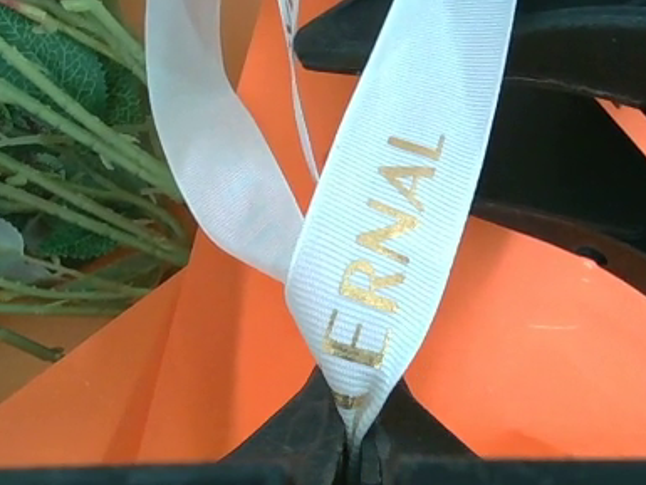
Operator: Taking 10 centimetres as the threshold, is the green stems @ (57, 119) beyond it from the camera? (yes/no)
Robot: yes
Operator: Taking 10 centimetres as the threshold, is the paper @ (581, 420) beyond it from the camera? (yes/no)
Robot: yes
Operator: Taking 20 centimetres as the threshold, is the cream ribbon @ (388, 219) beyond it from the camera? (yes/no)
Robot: no
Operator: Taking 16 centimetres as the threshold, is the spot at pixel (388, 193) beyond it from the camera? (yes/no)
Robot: no
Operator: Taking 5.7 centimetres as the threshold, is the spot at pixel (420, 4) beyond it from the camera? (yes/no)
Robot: yes
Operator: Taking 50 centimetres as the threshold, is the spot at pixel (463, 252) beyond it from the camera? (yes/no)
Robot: no
